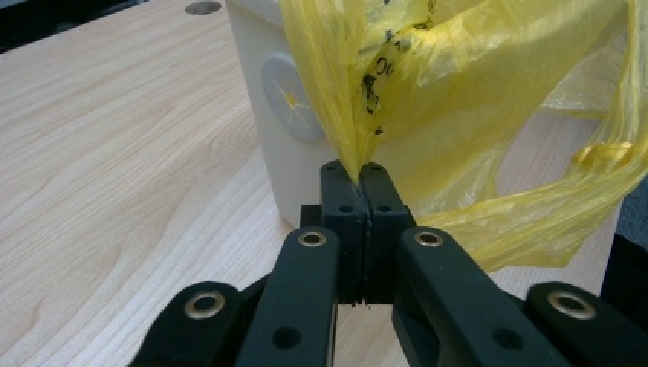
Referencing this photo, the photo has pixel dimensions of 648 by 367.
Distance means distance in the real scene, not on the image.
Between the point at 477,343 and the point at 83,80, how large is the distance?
42.4cm

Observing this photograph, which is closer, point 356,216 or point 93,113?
point 356,216

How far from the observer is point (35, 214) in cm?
23.4

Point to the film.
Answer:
(459, 98)

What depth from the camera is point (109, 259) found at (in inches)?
8.30

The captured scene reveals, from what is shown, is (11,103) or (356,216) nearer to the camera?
(356,216)

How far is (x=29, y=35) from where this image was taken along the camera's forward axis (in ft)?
5.635

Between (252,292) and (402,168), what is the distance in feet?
0.302

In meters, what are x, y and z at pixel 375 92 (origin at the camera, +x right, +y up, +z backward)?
(0.016, 0.028, -0.102)

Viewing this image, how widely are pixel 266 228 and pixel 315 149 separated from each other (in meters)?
0.099

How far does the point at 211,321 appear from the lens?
0.055 meters

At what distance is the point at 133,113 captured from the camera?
0.307 m

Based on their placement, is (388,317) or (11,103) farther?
(11,103)

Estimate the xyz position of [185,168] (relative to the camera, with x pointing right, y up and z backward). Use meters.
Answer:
(-0.109, 0.012, -0.261)

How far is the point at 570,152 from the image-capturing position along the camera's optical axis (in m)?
0.271

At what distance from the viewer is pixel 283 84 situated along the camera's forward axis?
0.407ft

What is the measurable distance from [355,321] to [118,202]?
7.36 inches

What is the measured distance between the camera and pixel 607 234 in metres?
0.220
